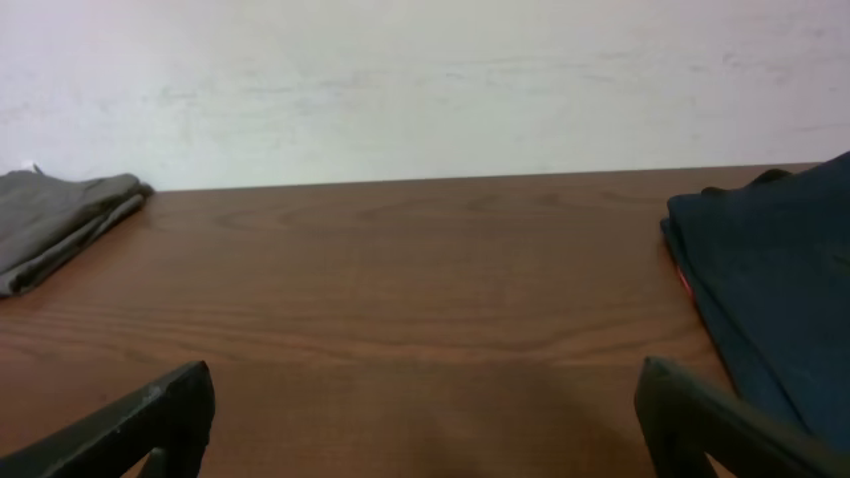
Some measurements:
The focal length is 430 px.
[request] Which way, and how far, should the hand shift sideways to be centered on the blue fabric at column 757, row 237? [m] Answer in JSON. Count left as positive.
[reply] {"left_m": -0.300}
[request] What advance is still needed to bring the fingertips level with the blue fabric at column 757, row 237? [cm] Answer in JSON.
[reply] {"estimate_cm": 27.9}
